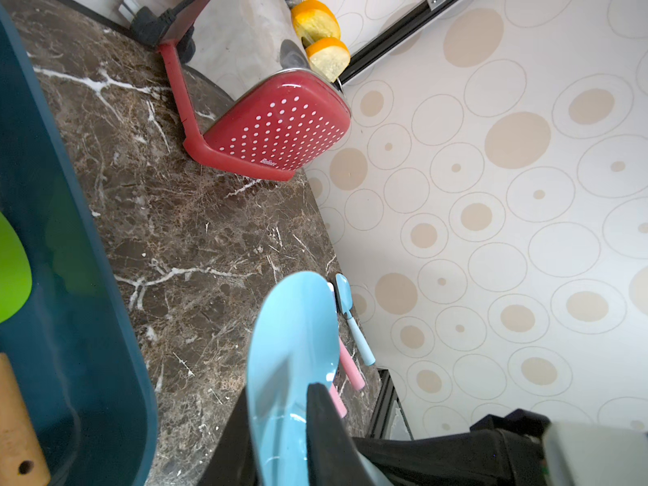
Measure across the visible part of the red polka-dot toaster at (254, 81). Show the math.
Actual size ≈ 18.0 cm
Edges: (183, 126), (304, 50)
Size in the image = √((304 - 183)² + (126 - 50)²) = 143 px
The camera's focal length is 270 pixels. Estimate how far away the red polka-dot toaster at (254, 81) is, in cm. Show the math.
Distance from the camera = focal length × actual size / size in the image = 270 × 18.0 / 143 = 34.0 cm
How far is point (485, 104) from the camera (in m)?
0.586
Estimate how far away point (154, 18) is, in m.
0.357
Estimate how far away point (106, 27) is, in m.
0.349
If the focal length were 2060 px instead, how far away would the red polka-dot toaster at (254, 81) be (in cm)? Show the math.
Distance from the camera = focal length × actual size / size in the image = 2060 × 18.0 / 143 = 259.3 cm
